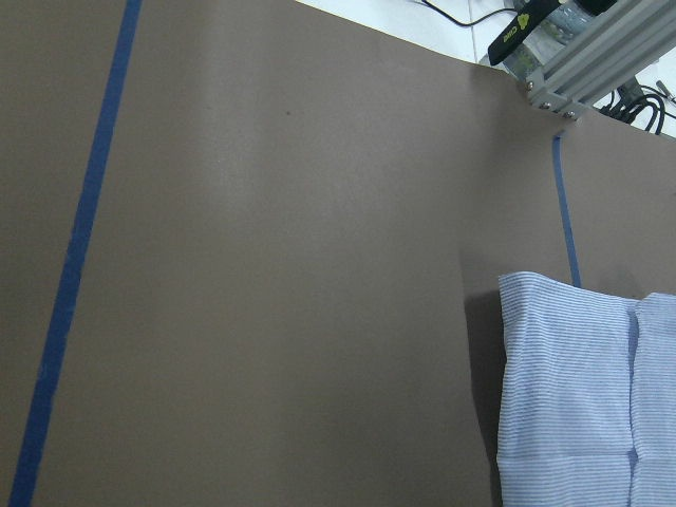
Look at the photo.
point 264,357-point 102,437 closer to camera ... point 102,437
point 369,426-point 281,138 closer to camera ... point 369,426
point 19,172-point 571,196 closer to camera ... point 19,172
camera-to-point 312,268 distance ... 0.339 m
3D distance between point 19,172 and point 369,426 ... 0.261 m
